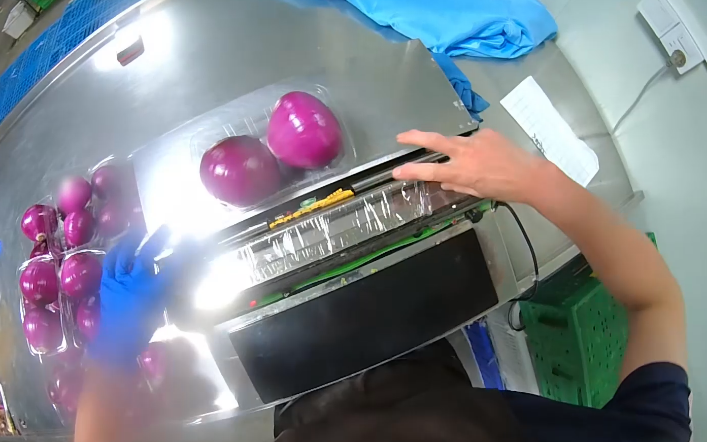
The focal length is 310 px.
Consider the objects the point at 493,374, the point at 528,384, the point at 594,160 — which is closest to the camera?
the point at 594,160

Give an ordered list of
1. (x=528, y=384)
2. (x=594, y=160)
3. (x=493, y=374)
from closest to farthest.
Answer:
(x=594, y=160)
(x=528, y=384)
(x=493, y=374)

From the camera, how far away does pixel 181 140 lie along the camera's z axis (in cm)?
38.4

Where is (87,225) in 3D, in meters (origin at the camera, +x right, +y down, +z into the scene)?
(-0.513, 0.002, 0.445)

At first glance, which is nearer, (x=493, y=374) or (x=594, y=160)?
(x=594, y=160)

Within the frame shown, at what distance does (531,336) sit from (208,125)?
897mm

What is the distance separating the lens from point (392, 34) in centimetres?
62.9

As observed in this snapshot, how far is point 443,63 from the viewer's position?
0.545 m

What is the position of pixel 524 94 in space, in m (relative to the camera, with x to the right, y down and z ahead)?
(0.398, -0.292, 0.602)

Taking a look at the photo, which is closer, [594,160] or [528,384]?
[594,160]

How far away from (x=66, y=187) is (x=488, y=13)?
39.49 inches

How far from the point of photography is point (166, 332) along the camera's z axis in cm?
47.6

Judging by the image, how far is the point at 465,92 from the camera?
529 mm

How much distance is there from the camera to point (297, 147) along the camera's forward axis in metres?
0.314

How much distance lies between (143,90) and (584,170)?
1.063 meters

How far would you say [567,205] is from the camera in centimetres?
28.2

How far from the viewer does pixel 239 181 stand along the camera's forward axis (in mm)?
305

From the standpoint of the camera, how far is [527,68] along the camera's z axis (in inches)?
25.73

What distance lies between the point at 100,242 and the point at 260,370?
0.400 m

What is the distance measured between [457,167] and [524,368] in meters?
0.796

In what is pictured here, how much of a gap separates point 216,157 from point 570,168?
70.1cm

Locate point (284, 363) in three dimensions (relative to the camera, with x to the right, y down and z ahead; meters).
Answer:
(-0.096, 0.203, 0.405)
